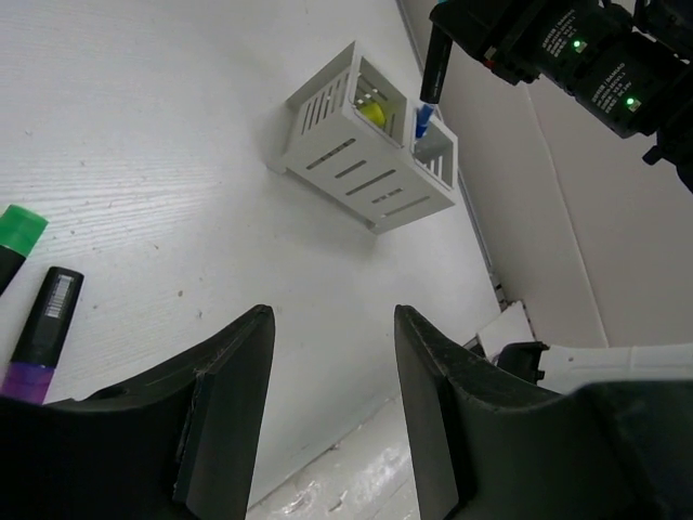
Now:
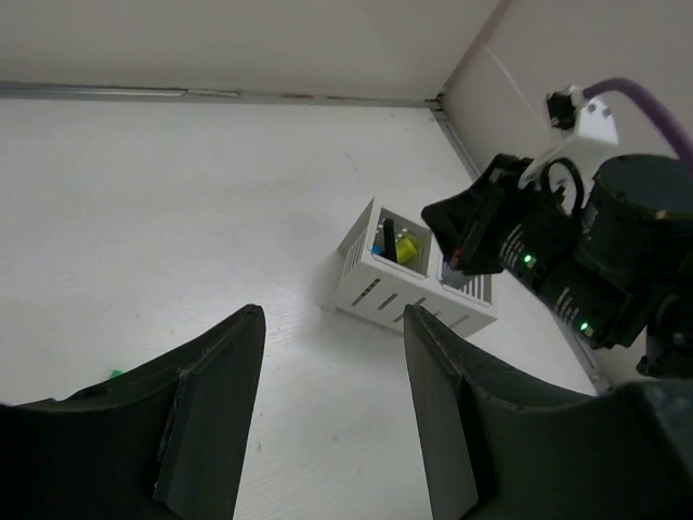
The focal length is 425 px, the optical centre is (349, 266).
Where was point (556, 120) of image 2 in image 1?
moved
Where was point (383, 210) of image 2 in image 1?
[363, 59]
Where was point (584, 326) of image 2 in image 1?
moved
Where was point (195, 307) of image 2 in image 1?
[114, 135]
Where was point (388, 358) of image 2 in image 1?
[332, 233]
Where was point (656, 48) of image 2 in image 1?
out of view
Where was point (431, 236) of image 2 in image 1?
[406, 105]
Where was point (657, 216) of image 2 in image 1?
moved
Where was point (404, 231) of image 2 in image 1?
[374, 92]
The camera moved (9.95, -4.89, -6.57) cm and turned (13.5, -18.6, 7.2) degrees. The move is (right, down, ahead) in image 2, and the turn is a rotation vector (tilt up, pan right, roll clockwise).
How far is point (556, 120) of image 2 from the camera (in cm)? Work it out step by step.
Same point in image 1: it moved, so can't triangulate
Estimated depth ~ 28.8 cm
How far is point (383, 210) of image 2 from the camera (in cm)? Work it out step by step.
Same point in image 1: (363, 59)
Lens distortion: small
Without the rotation = (363, 59) rotated by (-13.5, 18.6, -7.2) degrees = (481, 156)
Shift in x = 481 - 383 = 98 px
Pixels from centre = 481 - 349 = 132 px
Depth = (focal length * move right - pixels from centre * move ahead) / shift = (425 * 9.95 - 132 * (-6.57)) / 98 = (4228.75 - (-867.24)) / 98 = 5095.99 / 98 = 52.0 cm
